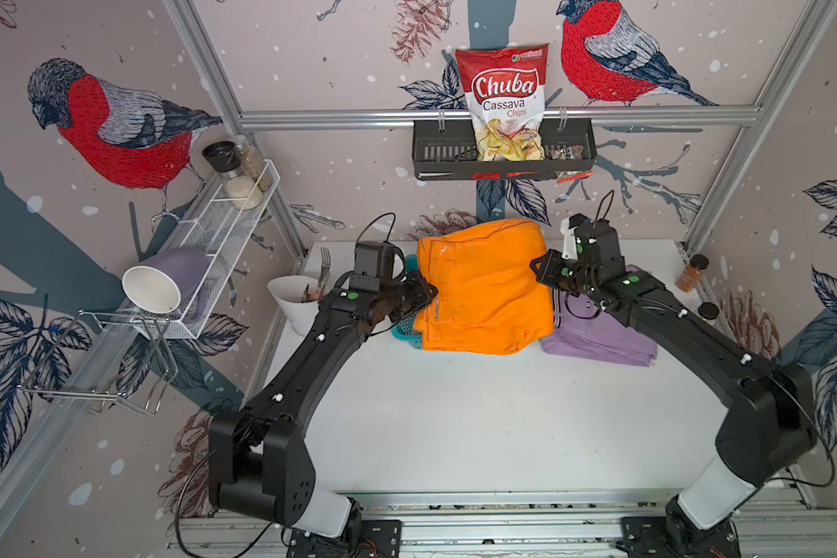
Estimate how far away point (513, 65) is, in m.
0.803
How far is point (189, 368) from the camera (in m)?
0.822
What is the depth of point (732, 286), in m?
1.097
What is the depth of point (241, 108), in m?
0.934
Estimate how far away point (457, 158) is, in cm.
107.6
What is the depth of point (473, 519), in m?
0.802
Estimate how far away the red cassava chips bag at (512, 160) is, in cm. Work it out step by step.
Real size ≈ 14.3 cm
Edge pixels: (479, 161), (544, 158)
Size in the image = √((544 − 479)² + (161 − 158)²) = 65 px
Focal length ≈ 410 px
Distance from the camera = focal length × real size ÷ size in the image = 410 × 14.3 ÷ 65 = 90.2 cm
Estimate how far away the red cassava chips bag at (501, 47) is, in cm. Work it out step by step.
Real size ≈ 18.4 cm
Edge pixels: (454, 50), (548, 44)
Size in the image = √((548 − 454)² + (50 − 44)²) = 94 px
Distance from the camera = focal length × real size ÷ size in the image = 410 × 18.4 ÷ 94 = 80.3 cm
